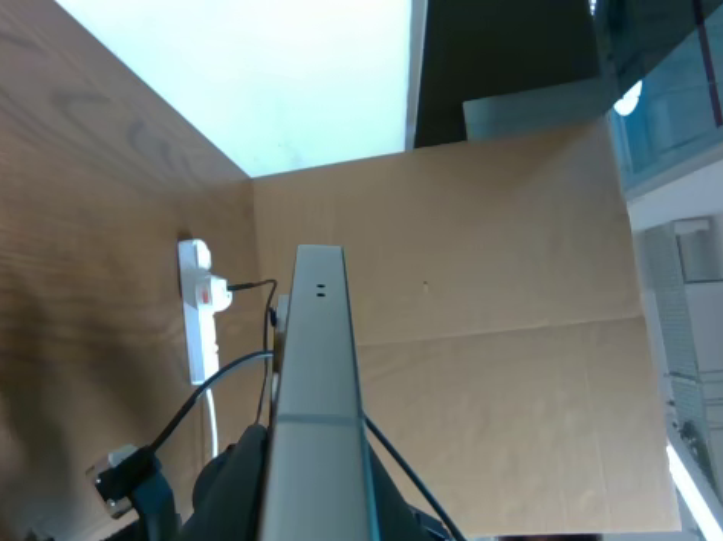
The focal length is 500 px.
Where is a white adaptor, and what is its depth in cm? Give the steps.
Pixel: (205, 292)
Edge pixels: (200, 240), (215, 373)
Size in the image = √((215 - 200)² + (373 - 240)²) = 134 px
Physical size ≈ 19.6 cm
Depth = focal length · physical size / size in the image = 500 · 19.6 / 134 = 73.1 cm
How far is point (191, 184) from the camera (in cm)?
79.1
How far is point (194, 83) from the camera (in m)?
0.683
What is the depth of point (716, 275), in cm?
271.6
